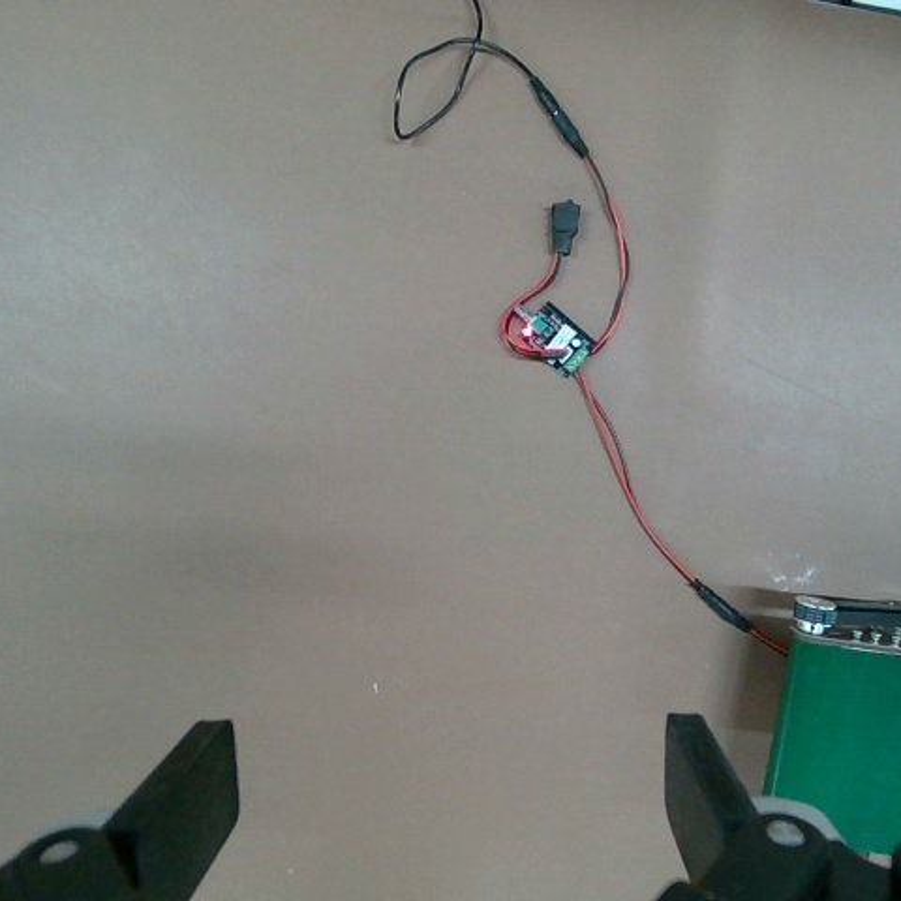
**Measure how far the small circuit board near (552,333) is from the gripper's fingertips.**
0.412 meters.

